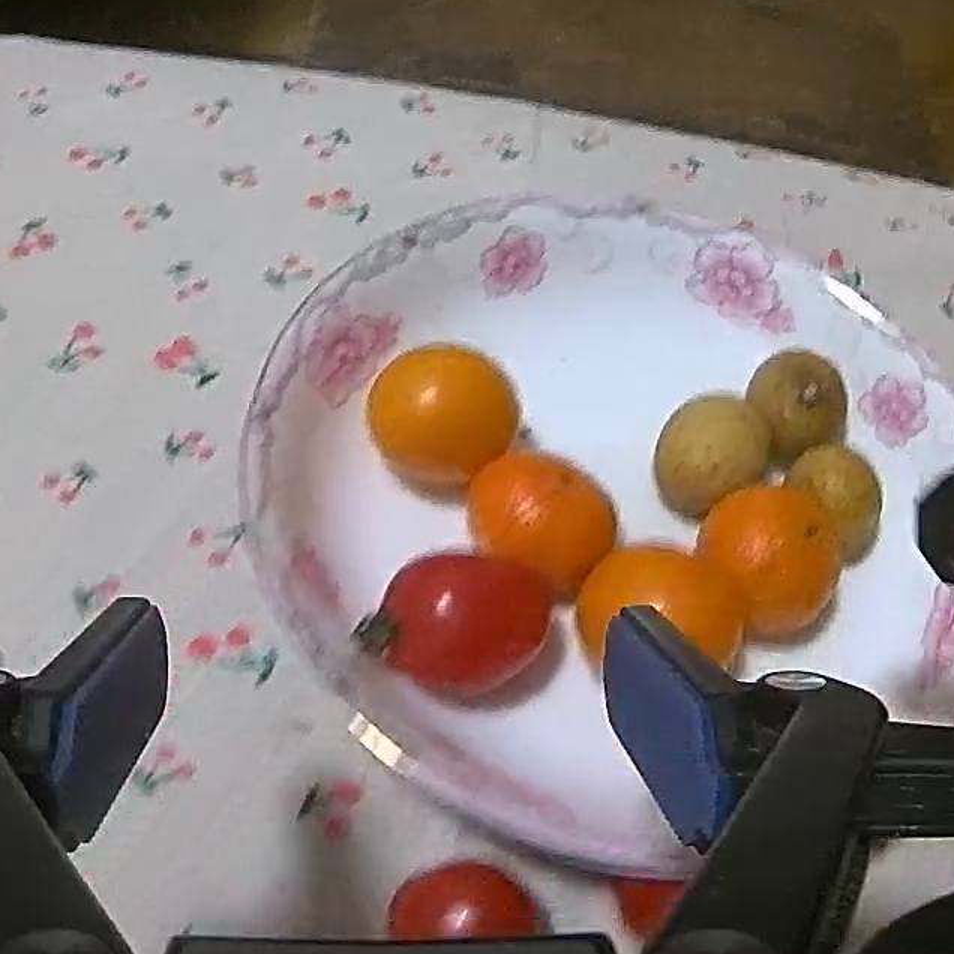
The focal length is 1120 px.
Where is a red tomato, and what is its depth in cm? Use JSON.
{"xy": [458, 621], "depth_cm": 21.6}
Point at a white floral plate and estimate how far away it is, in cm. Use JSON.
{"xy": [624, 311], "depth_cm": 30.6}
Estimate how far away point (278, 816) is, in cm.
21.8
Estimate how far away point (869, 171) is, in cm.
41.2
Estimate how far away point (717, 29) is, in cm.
47.0
